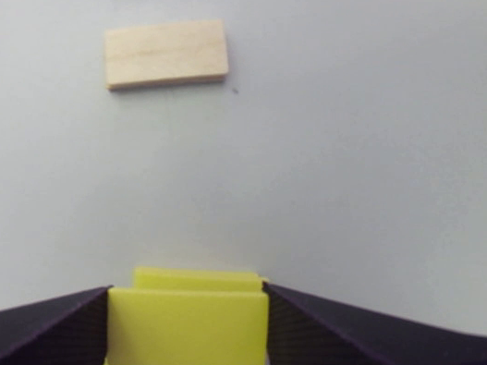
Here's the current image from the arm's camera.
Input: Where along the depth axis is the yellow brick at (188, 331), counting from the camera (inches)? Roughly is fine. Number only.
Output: 5
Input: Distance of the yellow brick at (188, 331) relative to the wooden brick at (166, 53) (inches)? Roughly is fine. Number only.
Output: 4
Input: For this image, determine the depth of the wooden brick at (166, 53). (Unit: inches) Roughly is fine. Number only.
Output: 5
